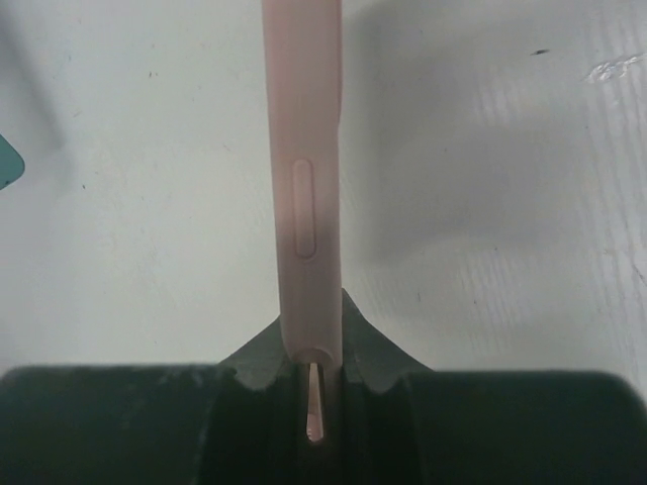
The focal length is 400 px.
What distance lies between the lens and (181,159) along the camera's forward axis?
0.808 ft

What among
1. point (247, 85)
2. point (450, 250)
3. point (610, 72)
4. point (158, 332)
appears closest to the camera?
point (610, 72)

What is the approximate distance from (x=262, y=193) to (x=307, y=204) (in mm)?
159

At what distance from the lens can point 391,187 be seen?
189 mm

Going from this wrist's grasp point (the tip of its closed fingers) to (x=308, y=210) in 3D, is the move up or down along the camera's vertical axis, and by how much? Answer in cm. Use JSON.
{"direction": "up", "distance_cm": 2.4}

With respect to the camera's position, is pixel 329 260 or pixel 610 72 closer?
pixel 329 260

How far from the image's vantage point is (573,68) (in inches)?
5.57

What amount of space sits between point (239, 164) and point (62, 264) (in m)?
0.241

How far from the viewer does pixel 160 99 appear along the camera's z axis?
238mm

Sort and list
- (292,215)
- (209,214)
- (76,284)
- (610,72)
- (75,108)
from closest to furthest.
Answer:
(292,215) < (610,72) < (209,214) < (75,108) < (76,284)

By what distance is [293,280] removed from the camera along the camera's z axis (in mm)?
76

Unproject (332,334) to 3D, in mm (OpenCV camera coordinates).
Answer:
(2, 18, 82)

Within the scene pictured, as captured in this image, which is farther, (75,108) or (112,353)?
(112,353)

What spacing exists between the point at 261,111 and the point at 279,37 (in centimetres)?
15.6

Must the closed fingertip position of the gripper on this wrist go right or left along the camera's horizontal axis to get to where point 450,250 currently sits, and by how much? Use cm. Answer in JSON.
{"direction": "right", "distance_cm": 6.1}

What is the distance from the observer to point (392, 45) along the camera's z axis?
0.549ft

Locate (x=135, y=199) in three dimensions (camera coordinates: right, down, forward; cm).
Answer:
(-13.5, -3.5, 28.0)

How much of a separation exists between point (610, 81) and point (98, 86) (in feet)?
0.929

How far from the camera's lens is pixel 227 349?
0.287 m

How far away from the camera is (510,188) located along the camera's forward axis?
0.540ft

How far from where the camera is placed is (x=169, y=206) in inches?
10.49

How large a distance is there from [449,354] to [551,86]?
0.131 m

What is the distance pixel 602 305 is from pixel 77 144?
1.119ft

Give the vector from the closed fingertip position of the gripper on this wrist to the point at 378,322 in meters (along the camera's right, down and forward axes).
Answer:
(0.031, 0.024, 0.069)

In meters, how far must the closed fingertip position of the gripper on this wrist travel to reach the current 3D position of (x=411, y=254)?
0.066

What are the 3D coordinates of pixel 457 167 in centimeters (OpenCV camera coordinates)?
(5.8, -3.5, 17.2)

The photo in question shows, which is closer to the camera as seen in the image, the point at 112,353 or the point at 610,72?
the point at 610,72
